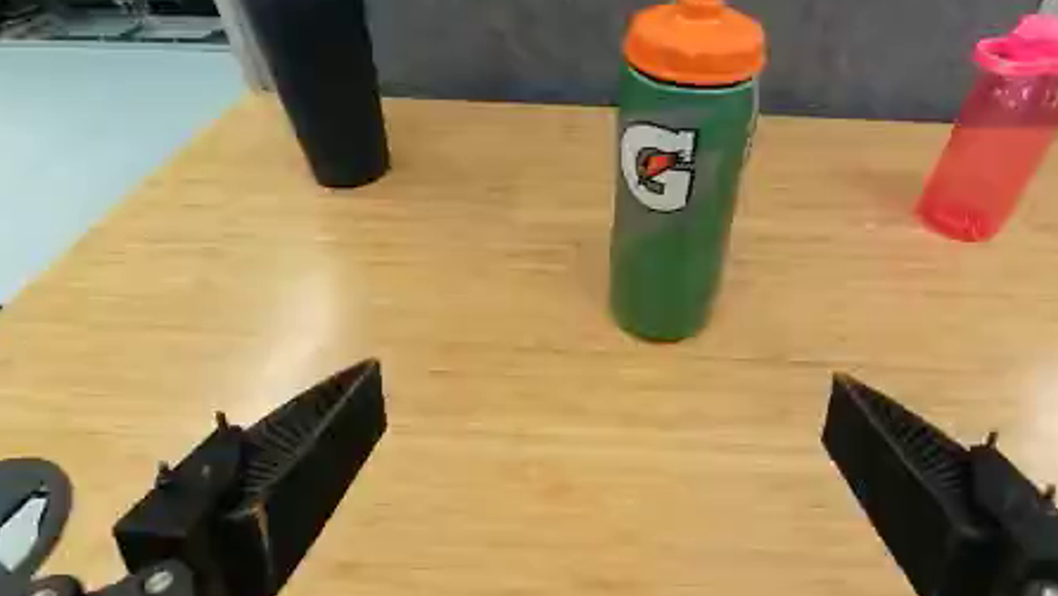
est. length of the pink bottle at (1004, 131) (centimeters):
17.3
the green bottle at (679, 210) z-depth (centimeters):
30.3
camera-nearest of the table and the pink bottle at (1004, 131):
table
